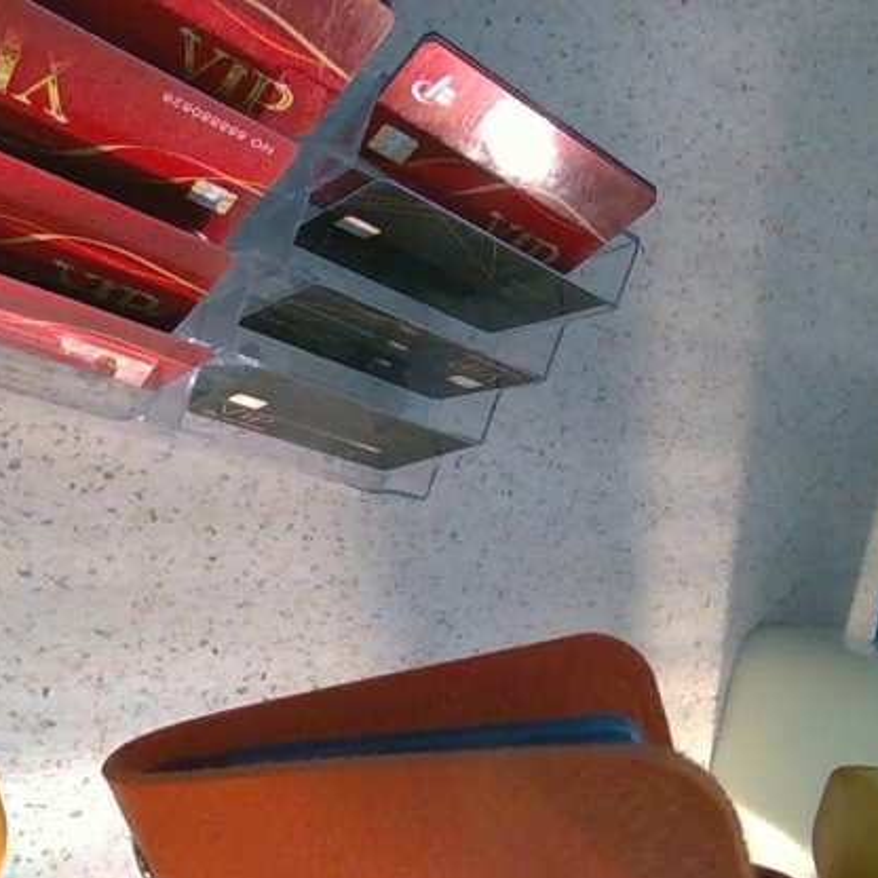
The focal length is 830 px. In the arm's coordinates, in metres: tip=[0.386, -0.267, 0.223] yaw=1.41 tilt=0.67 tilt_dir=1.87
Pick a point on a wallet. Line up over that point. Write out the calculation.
Wallet: at (467, 834)
Going straight down, the gripper lands at: (405, 807)
Gap right in the picture ≈ 0.003 m
Gap up in the picture ≈ -0.001 m
Picture right, in the arm's axes = (cos(yaw), sin(yaw)) = (cos(1.41), sin(1.41)) = (0.160, 0.987)
Picture up, in the arm's axes = (-sin(yaw), cos(yaw)) = (-0.987, 0.160)
Move = gap right × picture right + gap up × picture up = 0.003 × (0.160, 0.987) + (-0.001) × (-0.987, 0.160) = (0.001, 0.003) m
Target = tip + move = (0.386, -0.267) + (0.001, 0.003) = (0.387, -0.264) m
Length of the move = √(0.001² + 0.003²) = 0.003 m
Already lined up (within 0.02 m)? 0.003 < 0.02, so yes
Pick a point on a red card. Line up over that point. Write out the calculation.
Red card: at (11, 74)
Going straight down, the gripper lands at: (405, 807)
Gap right in the picture ≈ -0.011 m
Gap up in the picture ≈ 0.108 m
Picture right, in the arm's axes = (cos(yaw), sin(yaw)) = (cos(1.41), sin(1.41)) = (0.160, 0.987)
Picture up, in the arm's axes = (-sin(yaw), cos(yaw)) = (-0.987, 0.160)
Move = gap right × picture right + gap up × picture up = -0.011 × (0.160, 0.987) + 0.108 × (-0.987, 0.160) = (-0.108, 0.006) m
Target = tip + move = (0.386, -0.267) + (-0.108, 0.006) = (0.278, -0.261) m
Length of the move = √((-0.108)² + 0.006²) = 0.108 m
Already lined up (within 0.02 m)? 0.108 ≥ 0.02, so no
